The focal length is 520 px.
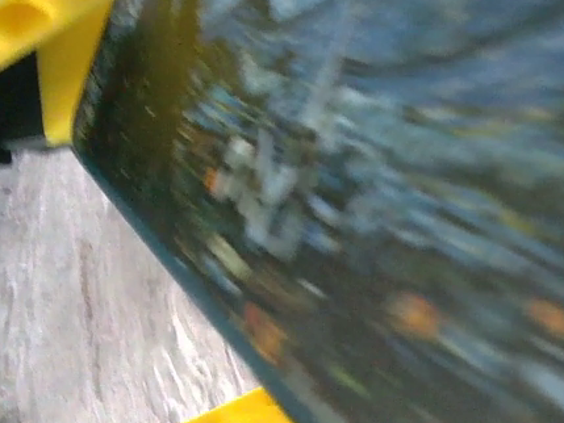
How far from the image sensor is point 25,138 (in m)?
0.158

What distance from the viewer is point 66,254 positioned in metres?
0.377

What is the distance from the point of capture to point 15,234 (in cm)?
53.3

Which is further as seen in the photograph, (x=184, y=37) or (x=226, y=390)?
(x=226, y=390)

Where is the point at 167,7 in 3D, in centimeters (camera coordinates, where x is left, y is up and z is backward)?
(2.1, 3.8, -9.7)

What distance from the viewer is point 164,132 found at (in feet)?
0.302

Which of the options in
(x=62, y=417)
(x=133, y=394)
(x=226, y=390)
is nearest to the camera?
(x=226, y=390)

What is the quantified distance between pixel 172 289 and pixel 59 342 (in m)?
0.154

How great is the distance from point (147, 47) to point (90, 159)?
0.104 feet

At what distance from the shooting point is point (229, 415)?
7.5 centimetres

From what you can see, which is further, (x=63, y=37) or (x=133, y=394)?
(x=133, y=394)

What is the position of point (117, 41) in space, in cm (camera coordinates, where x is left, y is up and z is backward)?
(3.6, 3.8, -11.5)

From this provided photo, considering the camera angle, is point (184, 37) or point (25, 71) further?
point (25, 71)

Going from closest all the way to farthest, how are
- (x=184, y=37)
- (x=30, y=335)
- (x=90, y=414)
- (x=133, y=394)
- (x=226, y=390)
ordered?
(x=184, y=37) < (x=226, y=390) < (x=133, y=394) < (x=90, y=414) < (x=30, y=335)

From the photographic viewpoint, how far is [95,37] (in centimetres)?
14.7

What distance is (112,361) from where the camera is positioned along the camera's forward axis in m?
0.269

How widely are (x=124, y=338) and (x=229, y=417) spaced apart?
0.671 ft

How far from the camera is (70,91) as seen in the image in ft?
0.498

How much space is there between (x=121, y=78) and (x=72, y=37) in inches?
2.04

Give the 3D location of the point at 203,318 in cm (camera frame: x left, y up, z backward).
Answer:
(3.1, -4.3, -20.7)

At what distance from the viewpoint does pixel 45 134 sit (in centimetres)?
15.6

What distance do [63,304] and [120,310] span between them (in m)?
0.102
